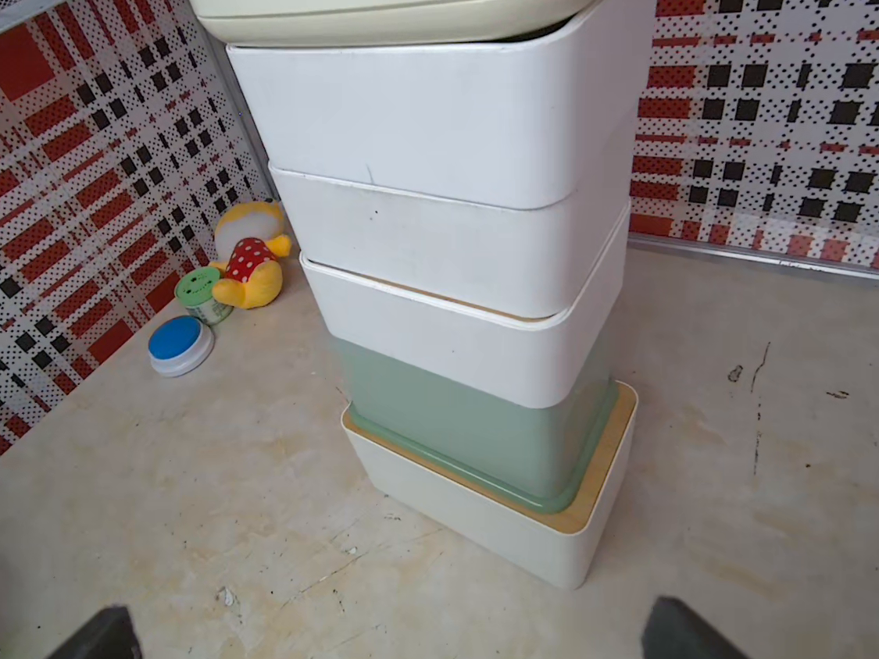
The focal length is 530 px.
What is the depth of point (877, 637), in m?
0.345
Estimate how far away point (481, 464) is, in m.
0.371
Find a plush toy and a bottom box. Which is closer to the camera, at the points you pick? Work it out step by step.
Plush toy: at (250, 229), depth ≈ 76.6 cm
Bottom box: at (547, 544), depth ≈ 36.7 cm
Compare the depths: 36.7 < 76.6
Closer: bottom box
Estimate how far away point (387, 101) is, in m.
0.216
